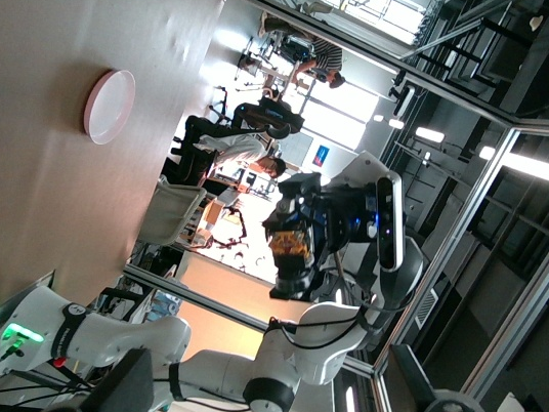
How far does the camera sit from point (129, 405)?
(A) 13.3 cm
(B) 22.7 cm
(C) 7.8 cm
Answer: (A) 13.3 cm
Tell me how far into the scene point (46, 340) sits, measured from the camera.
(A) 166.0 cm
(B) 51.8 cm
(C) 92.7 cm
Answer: (C) 92.7 cm
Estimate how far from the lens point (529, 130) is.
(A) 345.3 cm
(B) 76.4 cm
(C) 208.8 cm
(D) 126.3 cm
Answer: (D) 126.3 cm
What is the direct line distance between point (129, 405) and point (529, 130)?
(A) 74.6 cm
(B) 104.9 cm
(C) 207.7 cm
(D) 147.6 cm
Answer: (D) 147.6 cm
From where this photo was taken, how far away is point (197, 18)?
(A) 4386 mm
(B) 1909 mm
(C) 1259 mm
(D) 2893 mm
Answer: (C) 1259 mm
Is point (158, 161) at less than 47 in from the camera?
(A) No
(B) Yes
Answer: (A) No
